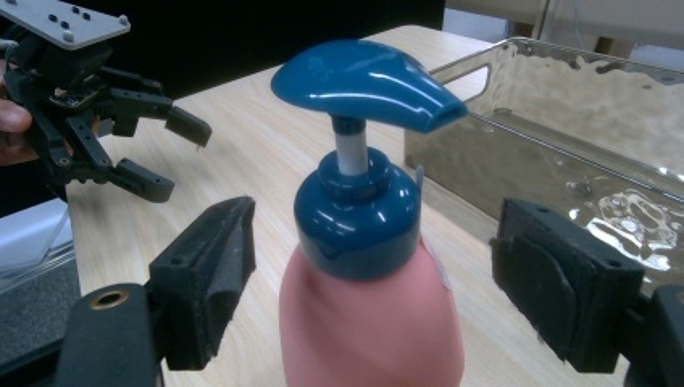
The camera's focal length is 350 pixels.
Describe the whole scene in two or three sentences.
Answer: A pink bottle with a shiny blue pump top stands on a light wooden table, between two dark gripper jaws. A translucent, brownish container sits behind it on the right. Another black gripper is at the upper left, with part of a hand beside it.
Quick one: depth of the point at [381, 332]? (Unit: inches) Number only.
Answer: 4.1
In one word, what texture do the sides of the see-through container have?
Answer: Rippled
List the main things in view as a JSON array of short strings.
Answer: ["pump bottle", "clear container", "table", "gripper jaws", "second gripper", "part of a hand"]
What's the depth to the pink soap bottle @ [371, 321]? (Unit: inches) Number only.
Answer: 4.1
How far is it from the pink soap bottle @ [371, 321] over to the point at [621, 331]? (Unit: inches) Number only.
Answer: 2.4
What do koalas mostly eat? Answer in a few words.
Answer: Eucalyptus leaves
